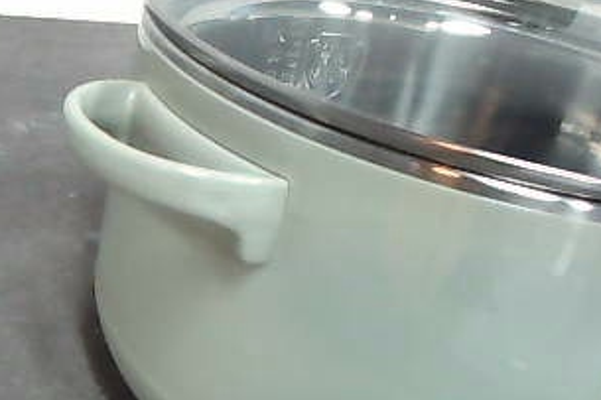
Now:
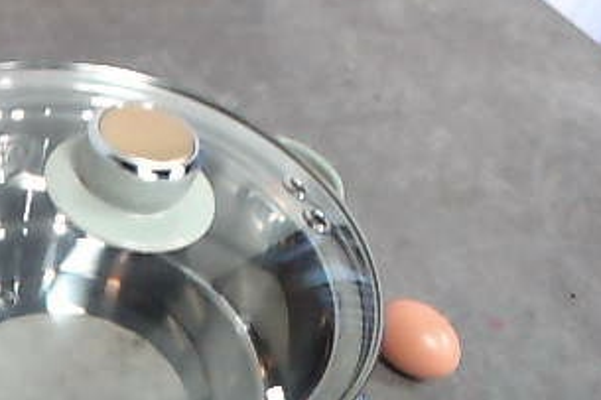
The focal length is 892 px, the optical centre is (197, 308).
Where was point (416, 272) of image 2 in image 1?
out of view
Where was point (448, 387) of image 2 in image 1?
out of view
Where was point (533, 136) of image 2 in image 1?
out of view
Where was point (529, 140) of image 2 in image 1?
out of view
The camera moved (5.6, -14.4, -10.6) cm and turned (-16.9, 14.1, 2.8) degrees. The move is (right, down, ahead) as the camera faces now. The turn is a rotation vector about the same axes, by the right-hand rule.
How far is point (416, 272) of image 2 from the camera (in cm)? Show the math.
Match in image 1: out of view, so can't triangulate
Depth by eye: about 64.1 cm
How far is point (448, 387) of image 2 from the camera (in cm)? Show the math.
Match in image 1: out of view, so can't triangulate
Depth by eye: about 57.3 cm
